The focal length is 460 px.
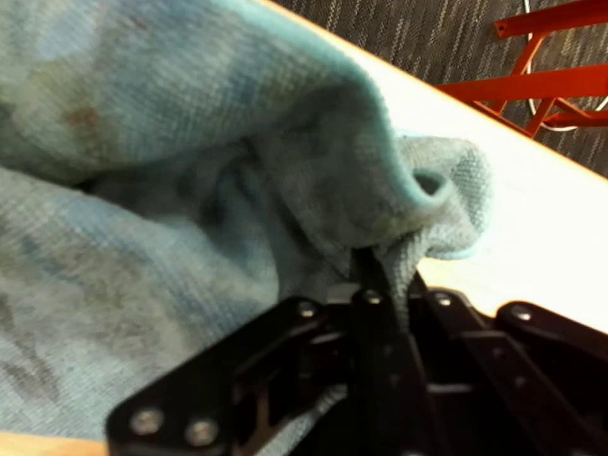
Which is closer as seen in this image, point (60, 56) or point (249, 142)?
point (60, 56)

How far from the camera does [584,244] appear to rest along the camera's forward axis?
204mm

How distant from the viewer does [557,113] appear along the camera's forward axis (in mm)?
1132

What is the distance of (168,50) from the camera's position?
120 mm

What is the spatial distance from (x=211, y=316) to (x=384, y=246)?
5.9 cm

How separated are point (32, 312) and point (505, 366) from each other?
132mm

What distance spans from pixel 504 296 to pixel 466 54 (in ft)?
3.484

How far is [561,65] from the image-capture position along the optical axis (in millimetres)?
1171

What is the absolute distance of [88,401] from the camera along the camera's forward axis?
0.145m

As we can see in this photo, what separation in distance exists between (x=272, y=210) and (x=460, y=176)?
6.4 centimetres

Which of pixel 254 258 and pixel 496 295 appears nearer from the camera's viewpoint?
pixel 254 258

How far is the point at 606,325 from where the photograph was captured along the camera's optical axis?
0.213 m

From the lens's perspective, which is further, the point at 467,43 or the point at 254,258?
the point at 467,43

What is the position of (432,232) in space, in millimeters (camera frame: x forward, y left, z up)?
(147, -41, -1)

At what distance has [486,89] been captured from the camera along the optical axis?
0.852 meters

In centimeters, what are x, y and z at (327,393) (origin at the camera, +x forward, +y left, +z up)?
(12.2, -0.6, -4.3)

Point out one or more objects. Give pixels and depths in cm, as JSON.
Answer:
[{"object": "blue cloth", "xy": [101, 254], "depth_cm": 13.5}]

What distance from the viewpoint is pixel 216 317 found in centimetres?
14.3
